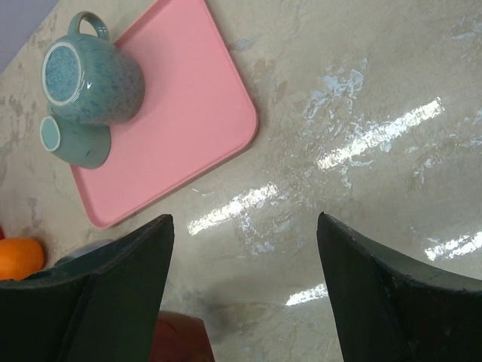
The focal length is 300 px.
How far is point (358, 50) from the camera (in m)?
0.283
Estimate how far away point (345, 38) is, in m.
0.287
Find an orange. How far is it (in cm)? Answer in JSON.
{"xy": [22, 259], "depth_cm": 46.5}
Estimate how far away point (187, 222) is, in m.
0.379
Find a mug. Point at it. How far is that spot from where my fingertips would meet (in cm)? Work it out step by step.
Where the fingertips would meet: at (244, 221), depth ≈ 14.9 cm
Mug: at (93, 82), depth ≈ 32.5 cm
Ahead = object depth - fingertip depth = 32.5 - 14.9 = 17.6 cm
Right of the fingertips ≈ -16.9 cm
Down from the fingertips ≈ -13.2 cm
Distance = √(ahead² + right² + down²) = √(17.6² + (-16.9)² + (-13.2)²) = 27.7 cm
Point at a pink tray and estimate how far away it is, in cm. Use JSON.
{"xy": [196, 120], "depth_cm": 36.1}
